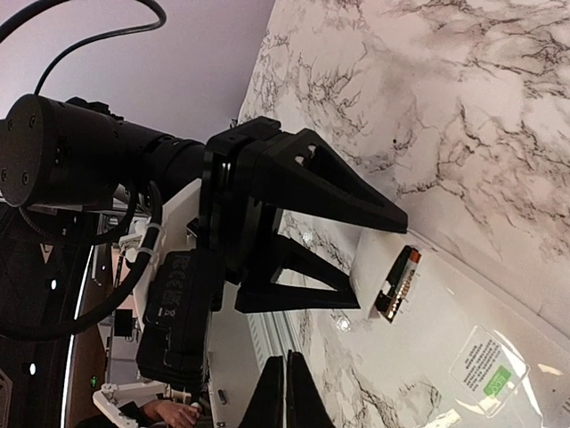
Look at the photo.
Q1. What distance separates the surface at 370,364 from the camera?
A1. Around 187 millimetres

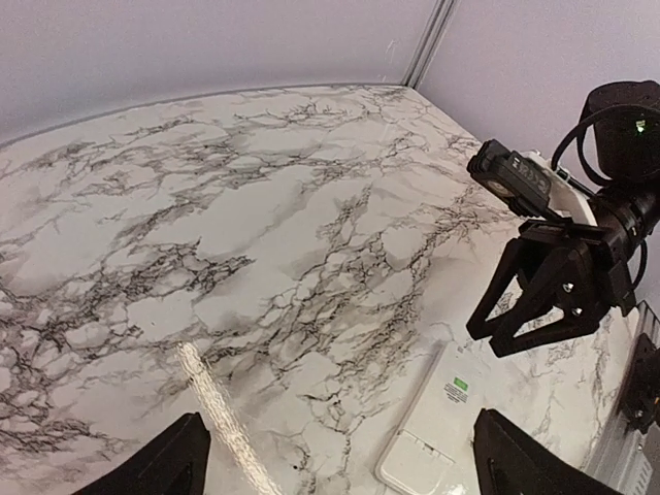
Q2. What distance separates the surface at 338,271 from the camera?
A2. Around 339 millimetres

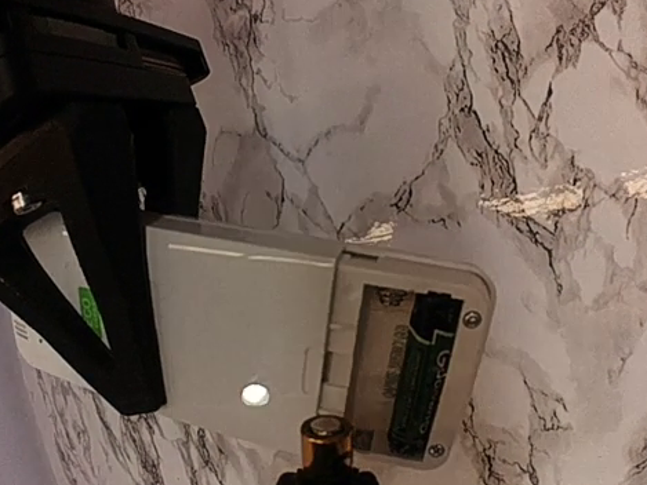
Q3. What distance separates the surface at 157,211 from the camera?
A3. Around 121 millimetres

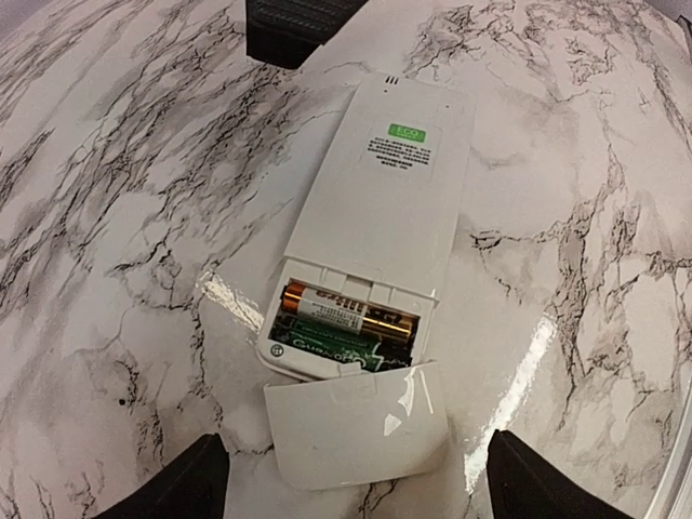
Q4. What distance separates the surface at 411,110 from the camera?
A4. Around 145 millimetres

